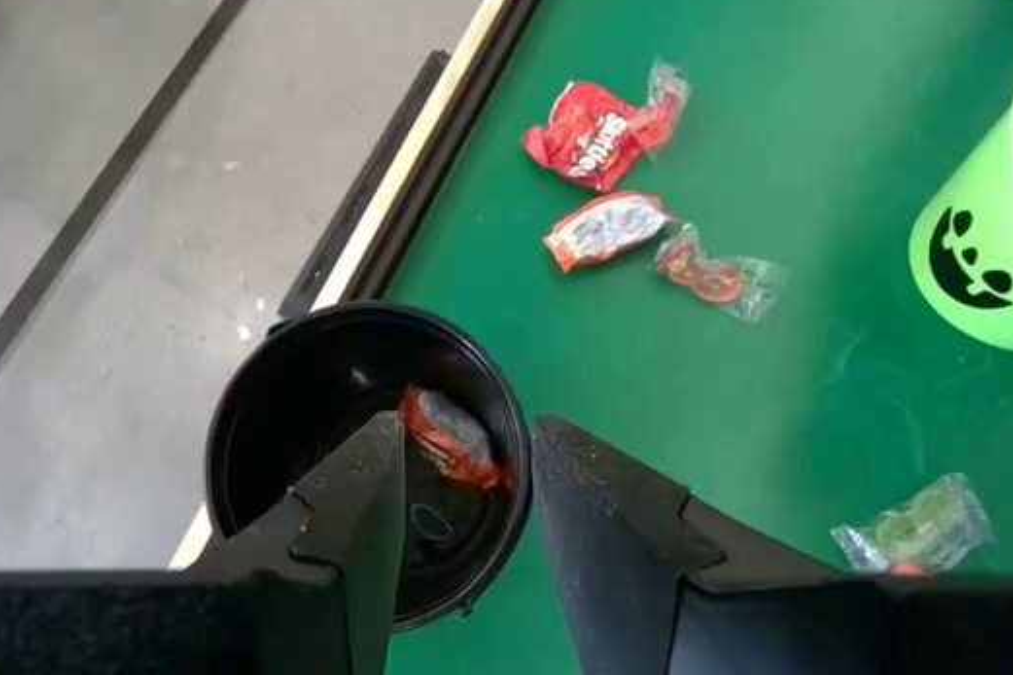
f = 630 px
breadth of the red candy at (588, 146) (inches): 2.7
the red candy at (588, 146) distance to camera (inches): 16.6
